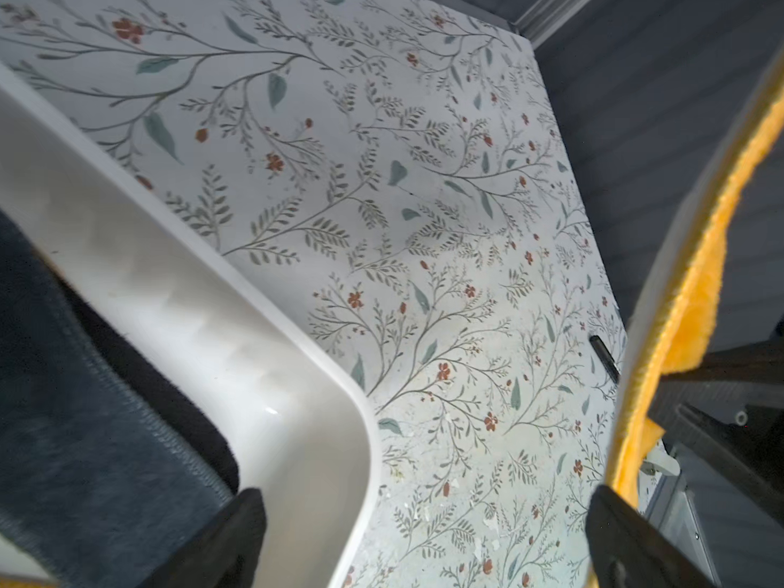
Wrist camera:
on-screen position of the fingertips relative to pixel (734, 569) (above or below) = Above.
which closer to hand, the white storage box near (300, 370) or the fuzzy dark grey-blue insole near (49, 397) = The white storage box.
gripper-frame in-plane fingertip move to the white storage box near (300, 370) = Left: 67 mm, then down: 31 mm.
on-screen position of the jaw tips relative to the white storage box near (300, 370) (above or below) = Below.
